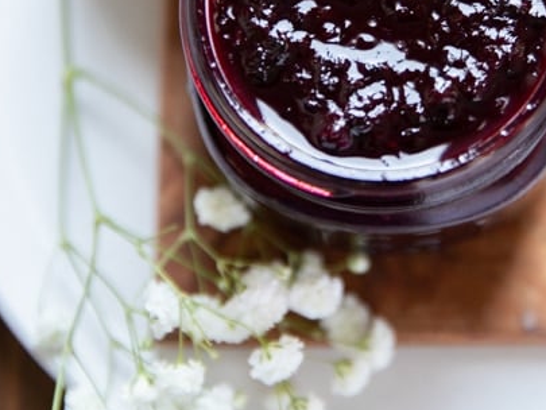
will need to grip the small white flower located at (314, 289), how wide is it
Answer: Best guess: 10 mm.
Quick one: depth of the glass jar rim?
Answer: 365 mm.
